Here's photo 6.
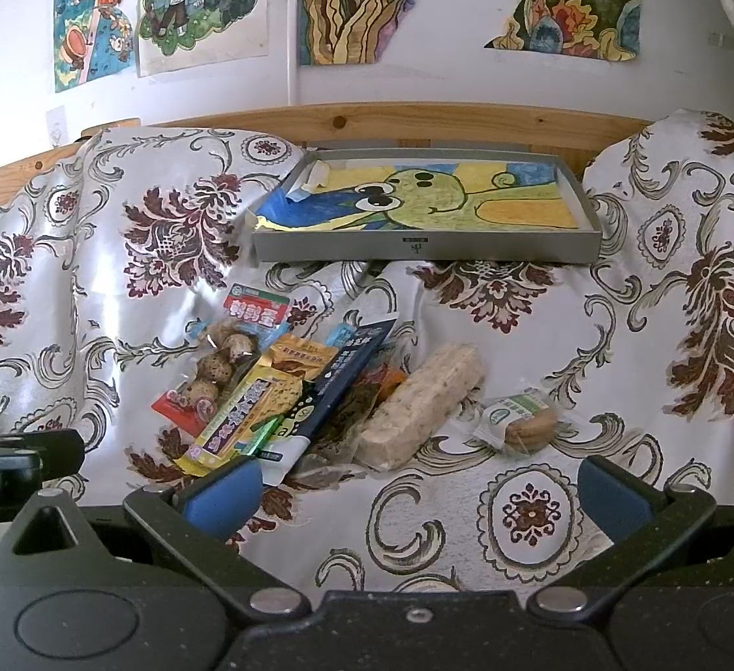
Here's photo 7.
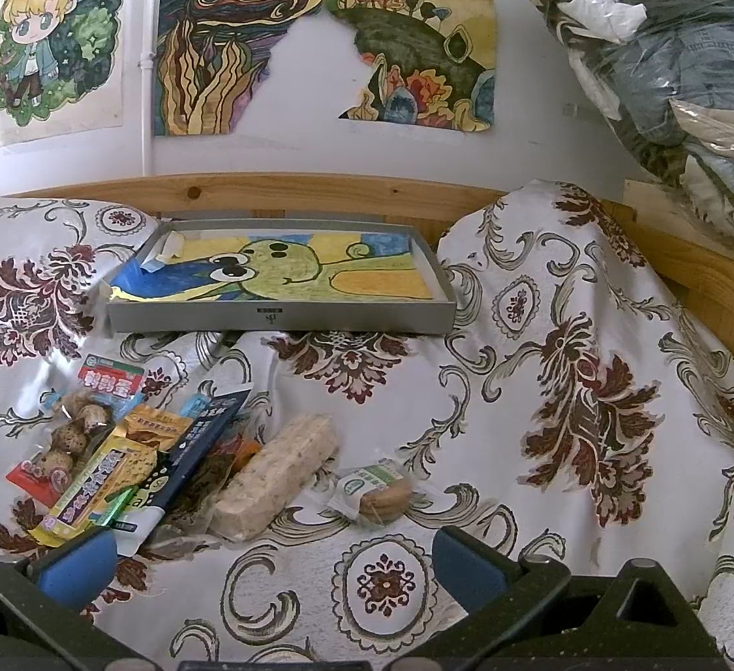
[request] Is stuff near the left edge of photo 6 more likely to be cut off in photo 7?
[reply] yes
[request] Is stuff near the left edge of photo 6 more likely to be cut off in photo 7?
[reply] yes
